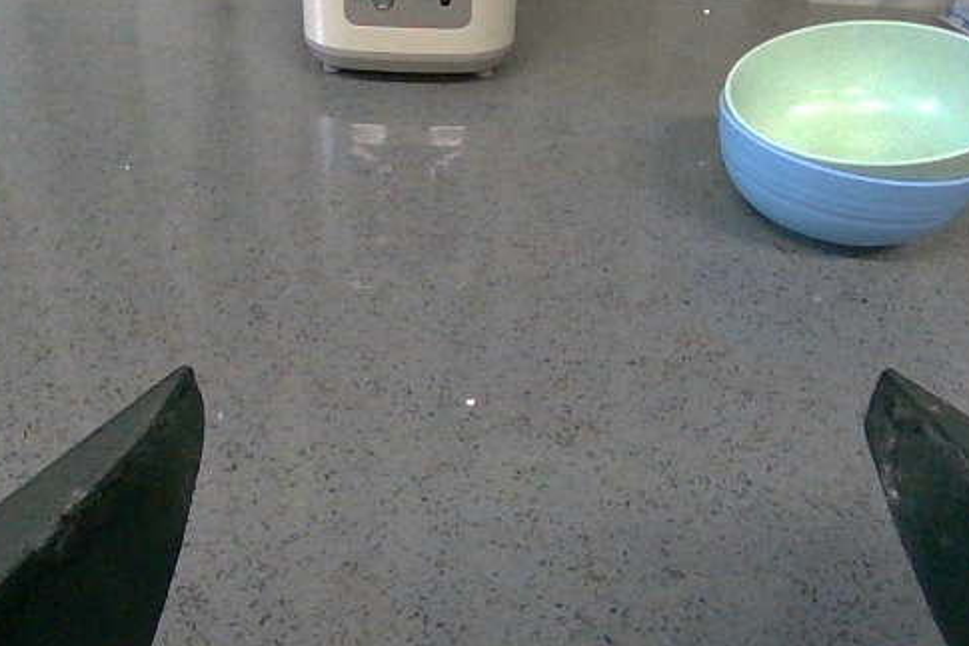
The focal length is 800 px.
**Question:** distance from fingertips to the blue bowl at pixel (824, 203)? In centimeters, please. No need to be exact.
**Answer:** It measures 32 cm.

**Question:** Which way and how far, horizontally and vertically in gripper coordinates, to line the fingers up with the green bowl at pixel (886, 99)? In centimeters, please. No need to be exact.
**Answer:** It's 23 cm right and 9 cm down.

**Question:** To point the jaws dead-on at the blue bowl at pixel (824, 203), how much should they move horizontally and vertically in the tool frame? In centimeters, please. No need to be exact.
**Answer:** Shift 17 cm right and 11 cm down.

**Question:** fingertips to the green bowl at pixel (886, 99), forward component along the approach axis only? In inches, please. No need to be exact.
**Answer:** Close to 13 in.

